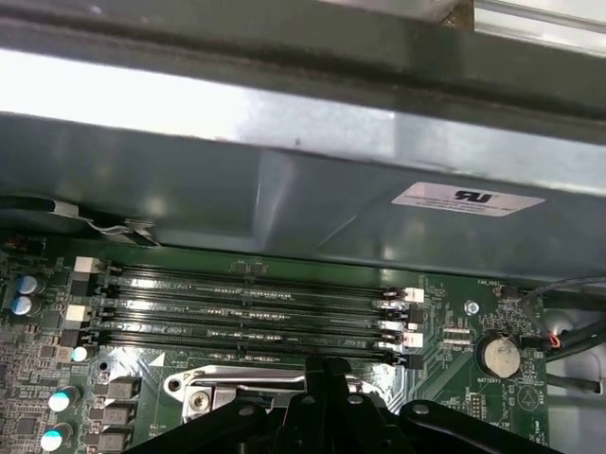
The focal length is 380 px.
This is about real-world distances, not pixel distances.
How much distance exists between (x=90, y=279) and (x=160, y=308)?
0.033 metres

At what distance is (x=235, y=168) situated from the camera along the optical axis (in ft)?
0.298

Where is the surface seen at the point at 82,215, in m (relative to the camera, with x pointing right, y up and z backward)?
(-0.084, 0.006, -0.143)

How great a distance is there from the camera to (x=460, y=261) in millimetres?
166

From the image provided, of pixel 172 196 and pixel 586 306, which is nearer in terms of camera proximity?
pixel 172 196

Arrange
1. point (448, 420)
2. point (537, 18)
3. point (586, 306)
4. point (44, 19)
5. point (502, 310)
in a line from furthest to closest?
point (537, 18) → point (586, 306) → point (502, 310) → point (448, 420) → point (44, 19)

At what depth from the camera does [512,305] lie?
20.3cm

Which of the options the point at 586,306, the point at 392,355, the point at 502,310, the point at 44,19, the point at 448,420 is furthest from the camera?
the point at 586,306

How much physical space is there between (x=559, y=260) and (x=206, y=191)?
5.33 inches

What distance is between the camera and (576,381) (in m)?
0.217

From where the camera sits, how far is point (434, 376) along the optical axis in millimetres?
189

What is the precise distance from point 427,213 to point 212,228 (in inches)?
3.48

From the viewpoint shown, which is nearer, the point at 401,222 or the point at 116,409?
the point at 401,222

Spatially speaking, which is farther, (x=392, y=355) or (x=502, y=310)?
(x=502, y=310)

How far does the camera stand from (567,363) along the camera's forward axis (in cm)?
22.0

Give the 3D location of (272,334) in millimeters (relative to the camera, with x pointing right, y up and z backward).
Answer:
(-14, -49, -180)

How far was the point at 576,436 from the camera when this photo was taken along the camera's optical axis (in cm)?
20.9

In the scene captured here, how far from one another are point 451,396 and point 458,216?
12.9cm

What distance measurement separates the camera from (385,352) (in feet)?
0.606

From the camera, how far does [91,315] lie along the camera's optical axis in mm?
157

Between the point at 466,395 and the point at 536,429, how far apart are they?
42 millimetres

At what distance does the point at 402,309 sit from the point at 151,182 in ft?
0.422

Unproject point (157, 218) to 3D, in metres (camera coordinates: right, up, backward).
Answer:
(-0.057, 0.005, -0.149)
